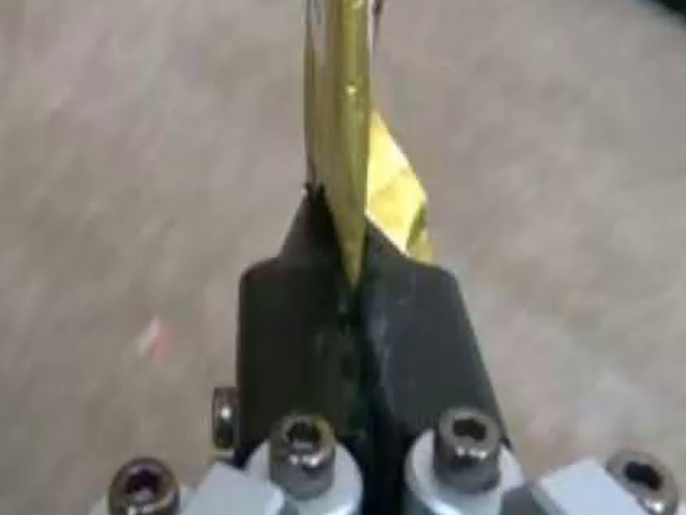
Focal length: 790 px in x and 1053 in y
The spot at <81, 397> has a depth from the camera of 239 mm.
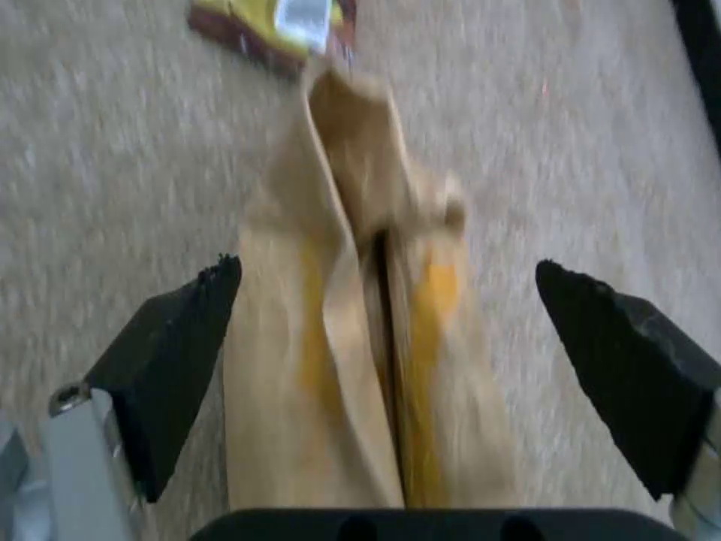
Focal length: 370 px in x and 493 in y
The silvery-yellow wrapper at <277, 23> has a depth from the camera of 186 mm.
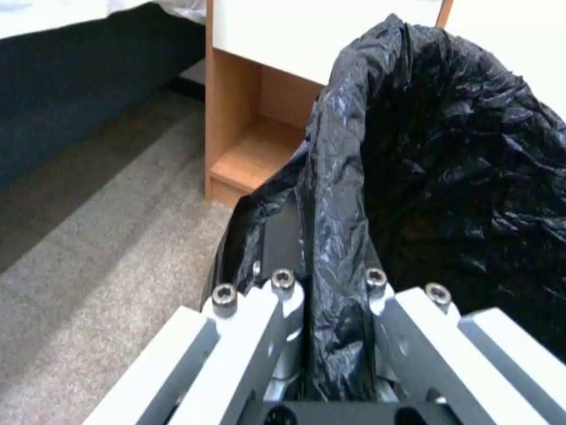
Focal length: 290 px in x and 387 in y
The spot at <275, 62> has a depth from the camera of 531 mm.
